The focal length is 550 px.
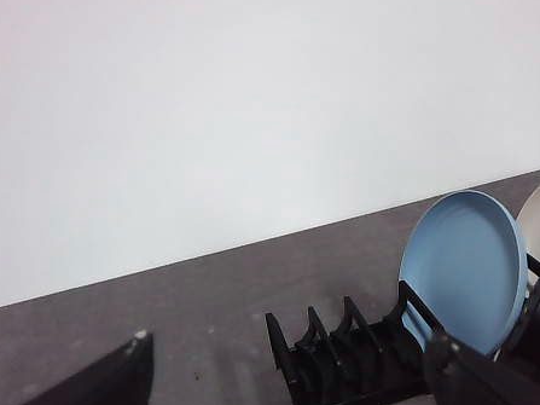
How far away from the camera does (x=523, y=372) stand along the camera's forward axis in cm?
33.2

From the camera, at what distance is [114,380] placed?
10.5cm

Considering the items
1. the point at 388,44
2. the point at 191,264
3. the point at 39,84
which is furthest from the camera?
the point at 191,264

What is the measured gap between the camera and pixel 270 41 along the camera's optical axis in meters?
0.814

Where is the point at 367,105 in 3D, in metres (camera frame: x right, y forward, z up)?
(0.156, 0.879, 0.153)

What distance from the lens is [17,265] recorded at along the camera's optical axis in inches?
34.38

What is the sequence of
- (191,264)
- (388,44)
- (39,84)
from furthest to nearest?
(191,264), (388,44), (39,84)

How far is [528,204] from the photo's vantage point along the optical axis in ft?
2.251

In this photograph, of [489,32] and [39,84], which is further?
[489,32]

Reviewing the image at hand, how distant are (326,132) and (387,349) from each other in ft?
1.243

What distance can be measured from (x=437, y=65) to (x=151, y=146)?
1.516 feet

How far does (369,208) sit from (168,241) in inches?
13.76

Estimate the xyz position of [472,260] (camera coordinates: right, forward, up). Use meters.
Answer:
(0.225, 0.599, -0.064)

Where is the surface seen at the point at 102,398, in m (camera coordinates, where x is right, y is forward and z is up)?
(-0.031, 0.100, -0.036)

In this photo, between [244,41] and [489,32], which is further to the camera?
[489,32]

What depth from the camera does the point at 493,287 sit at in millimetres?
557

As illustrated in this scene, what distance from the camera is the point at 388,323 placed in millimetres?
663

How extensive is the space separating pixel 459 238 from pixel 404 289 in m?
0.088

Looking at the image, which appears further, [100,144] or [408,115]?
[408,115]

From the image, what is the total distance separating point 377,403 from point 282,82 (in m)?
0.485

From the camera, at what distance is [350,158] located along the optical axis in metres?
0.911

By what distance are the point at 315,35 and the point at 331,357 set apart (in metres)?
0.466

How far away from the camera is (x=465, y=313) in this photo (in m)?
0.593
